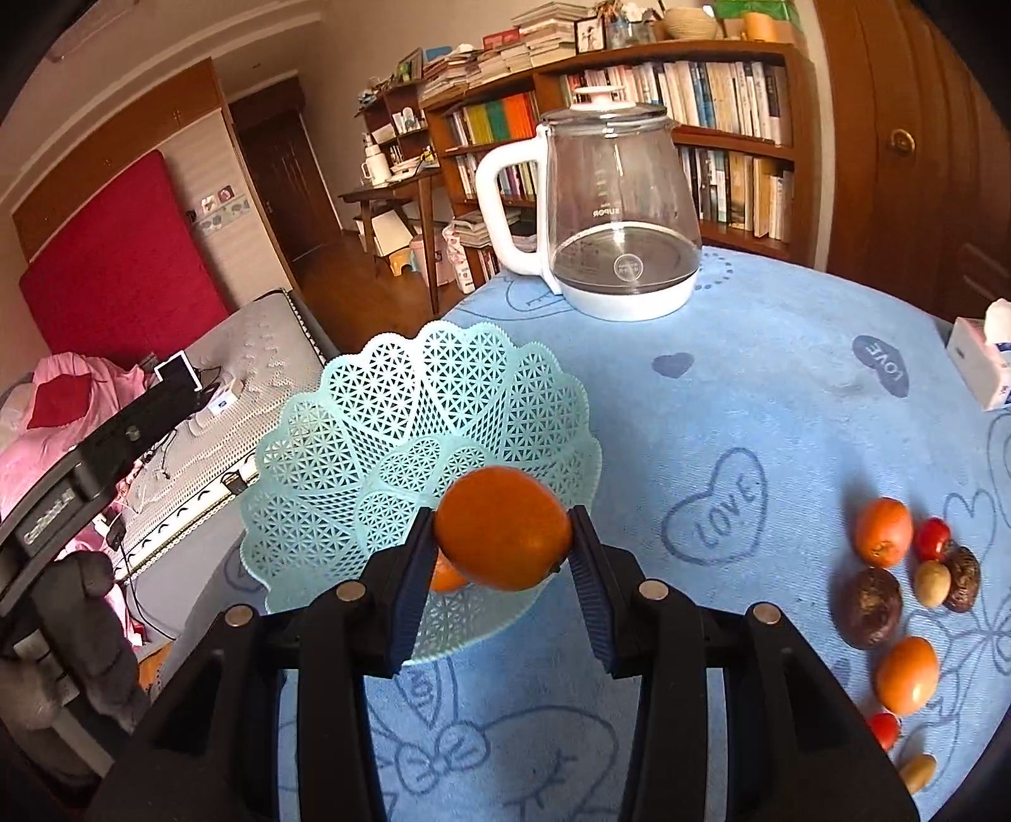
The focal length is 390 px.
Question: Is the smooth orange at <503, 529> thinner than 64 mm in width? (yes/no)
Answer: yes

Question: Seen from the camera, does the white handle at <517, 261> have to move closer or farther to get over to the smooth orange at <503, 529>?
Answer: closer

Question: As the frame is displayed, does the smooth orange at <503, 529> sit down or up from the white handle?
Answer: down

